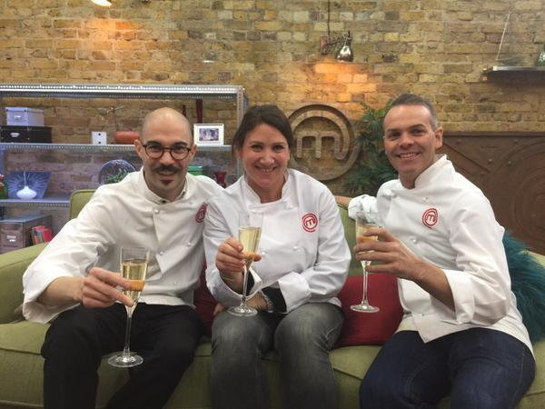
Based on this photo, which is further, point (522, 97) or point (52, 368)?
point (522, 97)

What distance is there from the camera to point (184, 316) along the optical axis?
1.84 meters

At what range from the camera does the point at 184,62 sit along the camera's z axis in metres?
4.39

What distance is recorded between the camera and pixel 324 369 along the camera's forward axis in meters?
1.54

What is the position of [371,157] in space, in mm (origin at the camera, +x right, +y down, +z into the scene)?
(920, -437, 4211)

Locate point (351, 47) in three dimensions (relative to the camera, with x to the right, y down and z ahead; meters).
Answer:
(0.76, -1.50, 4.33)

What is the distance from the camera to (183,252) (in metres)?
1.99

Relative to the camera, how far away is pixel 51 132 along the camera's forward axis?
4414 millimetres

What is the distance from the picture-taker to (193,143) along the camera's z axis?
2.00m

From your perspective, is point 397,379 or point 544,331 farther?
point 544,331

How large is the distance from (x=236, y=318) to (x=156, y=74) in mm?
3341

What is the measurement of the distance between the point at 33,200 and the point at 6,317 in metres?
2.46

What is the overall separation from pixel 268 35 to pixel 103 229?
3.05m

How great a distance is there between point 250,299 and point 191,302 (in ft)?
1.32

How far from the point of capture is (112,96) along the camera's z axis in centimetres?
431

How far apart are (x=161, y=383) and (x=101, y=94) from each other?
3407mm

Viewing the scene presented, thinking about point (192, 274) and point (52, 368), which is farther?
point (192, 274)

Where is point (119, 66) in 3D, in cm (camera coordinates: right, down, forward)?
(-149, -134, 440)

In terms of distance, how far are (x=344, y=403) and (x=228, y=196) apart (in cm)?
94

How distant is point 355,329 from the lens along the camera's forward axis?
6.04ft

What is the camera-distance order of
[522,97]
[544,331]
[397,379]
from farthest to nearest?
[522,97] > [544,331] > [397,379]

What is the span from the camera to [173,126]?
1.92m

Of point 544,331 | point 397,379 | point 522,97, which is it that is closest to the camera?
point 397,379
